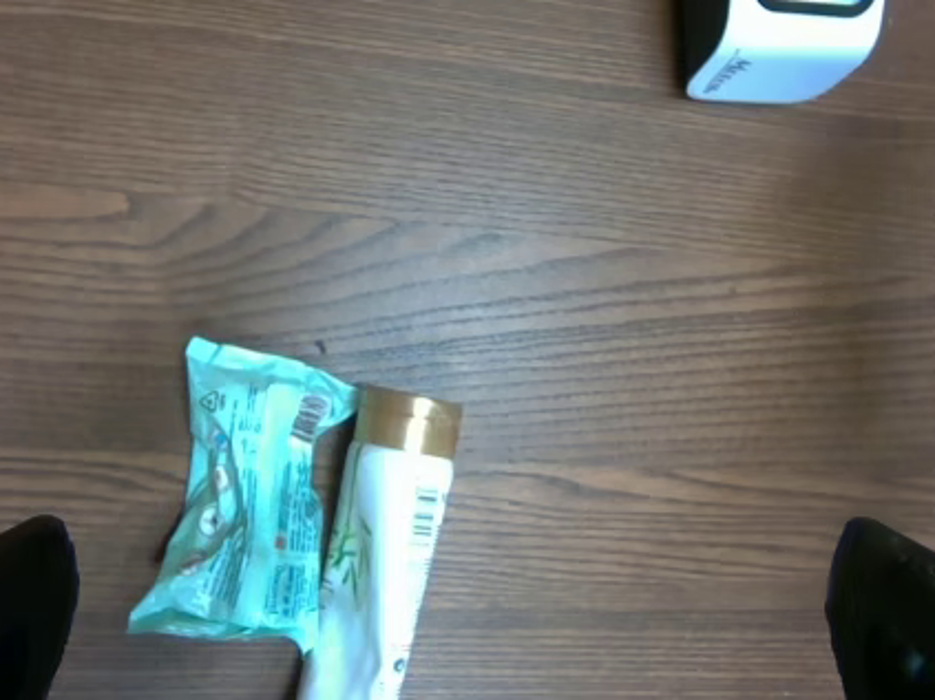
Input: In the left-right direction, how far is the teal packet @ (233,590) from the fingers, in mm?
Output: 88 mm left
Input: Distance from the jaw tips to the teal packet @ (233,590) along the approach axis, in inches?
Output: 5.8 in
